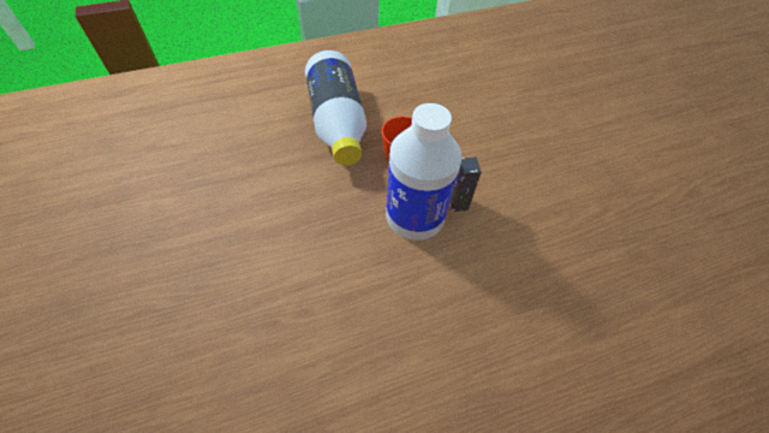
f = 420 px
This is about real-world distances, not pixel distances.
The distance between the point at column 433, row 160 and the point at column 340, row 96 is 17 cm.
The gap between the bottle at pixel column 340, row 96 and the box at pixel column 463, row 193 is 10 cm.
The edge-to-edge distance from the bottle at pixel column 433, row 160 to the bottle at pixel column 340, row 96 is 5 cm.
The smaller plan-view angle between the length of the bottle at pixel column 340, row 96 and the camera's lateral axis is 78°.
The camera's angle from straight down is 35°.
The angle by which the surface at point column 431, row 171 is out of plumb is 34°.
